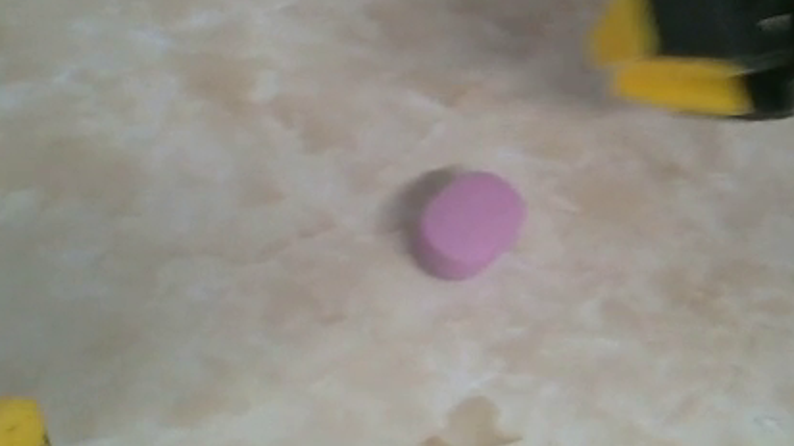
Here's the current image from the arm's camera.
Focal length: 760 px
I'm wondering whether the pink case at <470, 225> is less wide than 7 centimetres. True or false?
True.
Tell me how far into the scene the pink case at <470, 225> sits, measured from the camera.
About 359 millimetres.
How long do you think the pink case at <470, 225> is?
About 60 millimetres.
